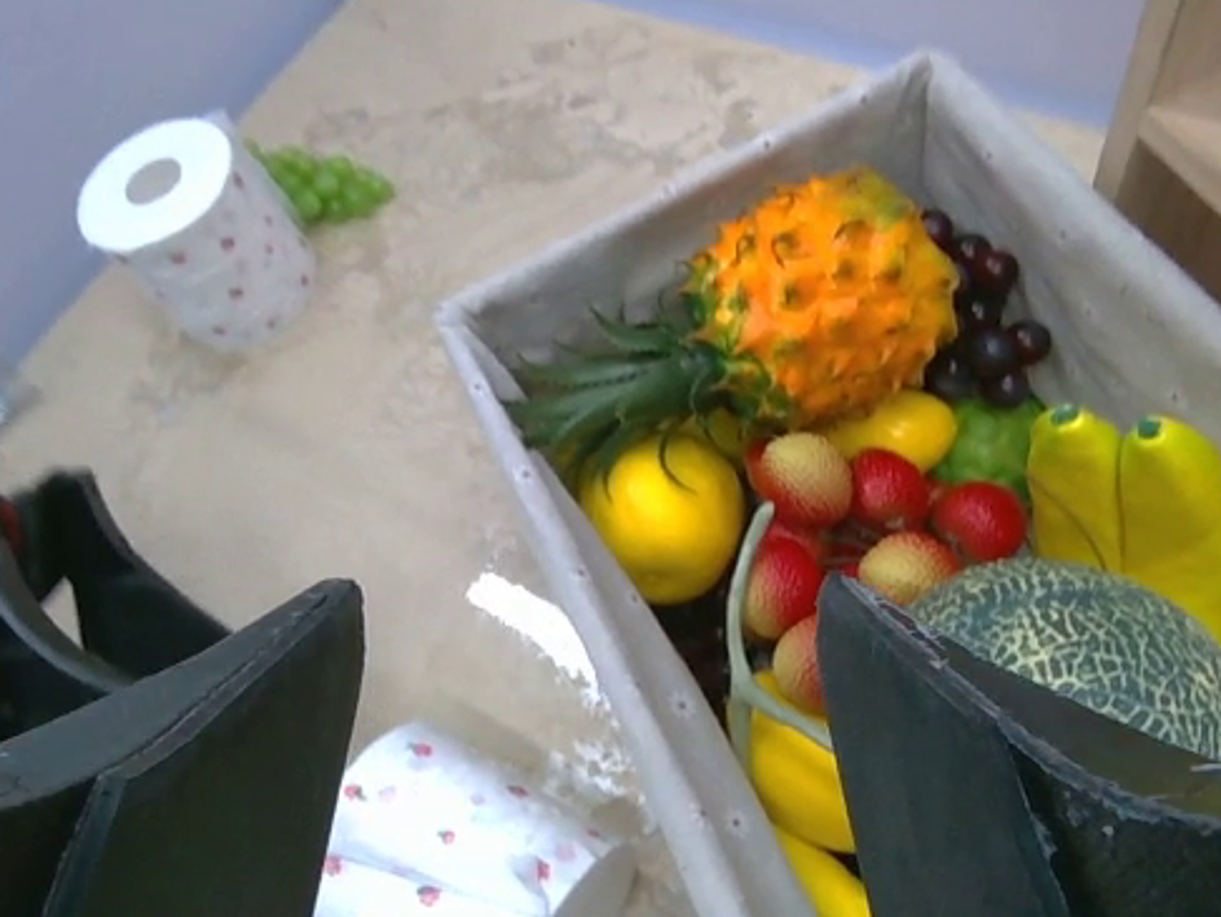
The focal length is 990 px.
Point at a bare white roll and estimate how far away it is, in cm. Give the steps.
Pixel: (182, 202)
Endpoints: (129, 140), (270, 336)
Span in the image = √((270 - 129)² + (336 - 140)²) = 241 px
True span ≈ 15.1 cm
Distance = focal length · true span / span in the image = 990 · 15.1 / 241 = 62.0 cm
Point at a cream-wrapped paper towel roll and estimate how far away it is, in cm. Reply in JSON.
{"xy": [471, 898], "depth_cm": 38.7}
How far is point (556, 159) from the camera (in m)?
0.70
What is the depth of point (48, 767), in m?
0.08
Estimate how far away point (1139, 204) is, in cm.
38.4
